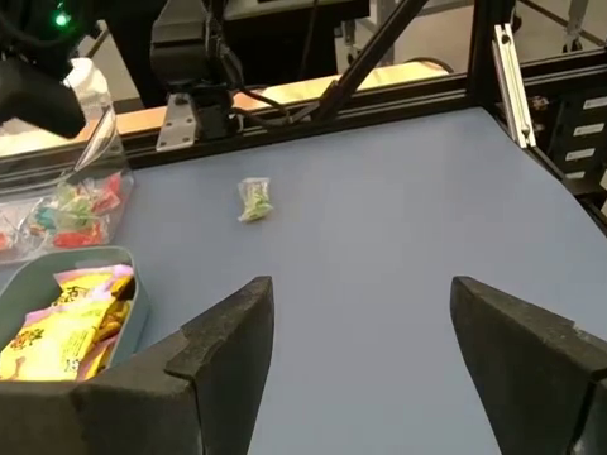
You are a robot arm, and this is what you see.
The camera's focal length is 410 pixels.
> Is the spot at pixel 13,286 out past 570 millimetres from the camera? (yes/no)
no
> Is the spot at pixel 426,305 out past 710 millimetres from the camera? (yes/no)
no
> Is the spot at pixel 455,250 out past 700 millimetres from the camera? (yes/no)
no
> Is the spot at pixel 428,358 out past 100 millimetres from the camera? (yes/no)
yes
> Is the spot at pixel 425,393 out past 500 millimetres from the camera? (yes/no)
no
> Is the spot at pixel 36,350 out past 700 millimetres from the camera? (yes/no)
no
